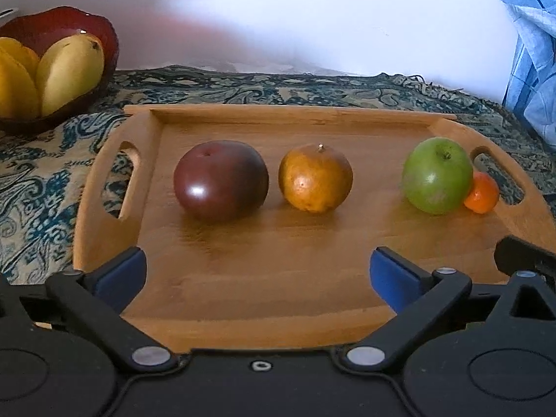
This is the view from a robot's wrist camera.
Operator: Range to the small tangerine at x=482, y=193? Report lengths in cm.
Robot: Approximately 26.4 centimeters.
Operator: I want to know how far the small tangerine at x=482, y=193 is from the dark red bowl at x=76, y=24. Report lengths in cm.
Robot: approx 53.7 centimeters
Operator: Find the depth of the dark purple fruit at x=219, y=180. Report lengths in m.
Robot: 0.234 meters.
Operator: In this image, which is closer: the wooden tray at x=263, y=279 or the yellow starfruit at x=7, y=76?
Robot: The closer one is the wooden tray.
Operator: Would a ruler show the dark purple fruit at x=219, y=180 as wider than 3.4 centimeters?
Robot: yep
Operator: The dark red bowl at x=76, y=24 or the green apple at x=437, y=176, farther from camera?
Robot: It's the dark red bowl.
